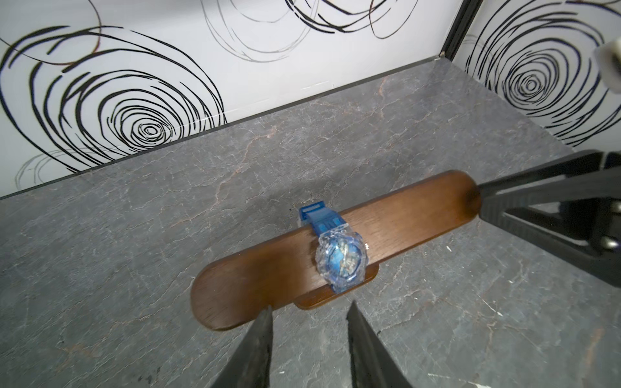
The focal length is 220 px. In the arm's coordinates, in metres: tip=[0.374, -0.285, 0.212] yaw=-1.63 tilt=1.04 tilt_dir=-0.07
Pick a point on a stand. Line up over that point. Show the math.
Stand: pixel (252, 285)
Where the gripper would land: (307, 335)
Error right in the image ≈ -0.041 m
Error up in the image ≈ 0.025 m
Image right, in the arm's axes = (cos(yaw), sin(yaw)) = (cos(-1.63), sin(-1.63)) = (-0.059, -0.998)
Image up, in the arm's axes = (-sin(yaw), cos(yaw)) = (0.998, -0.059)
Move = error right × image right + error up × image up = -0.041 × (-0.059, -0.998) + 0.025 × (0.998, -0.059) = (0.027, 0.039) m
Goal = tip + move = (0.374, -0.285) + (0.027, 0.039) = (0.401, -0.246) m
Distance to move = √(0.027² + 0.039²) = 0.047 m
Already lined up (within 0.02 m)? 0.047 ≥ 0.02, so no
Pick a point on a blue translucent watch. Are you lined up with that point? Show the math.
Blue translucent watch: pixel (341, 260)
Where the gripper would land: (307, 335)
Error right in the image ≈ 0.023 m
Error up in the image ≈ 0.037 m
Image right, in the arm's axes = (cos(yaw), sin(yaw)) = (cos(-1.63), sin(-1.63)) = (-0.059, -0.998)
Image up, in the arm's axes = (-sin(yaw), cos(yaw)) = (0.998, -0.059)
Move = error right × image right + error up × image up = 0.023 × (-0.059, -0.998) + 0.037 × (0.998, -0.059) = (0.036, -0.025) m
Goal = tip + move = (0.374, -0.285) + (0.036, -0.025) = (0.410, -0.310) m
Distance to move = √(0.036² + (-0.025)²) = 0.044 m
Lined up (within 0.02 m)? 0.044 ≥ 0.02, so no
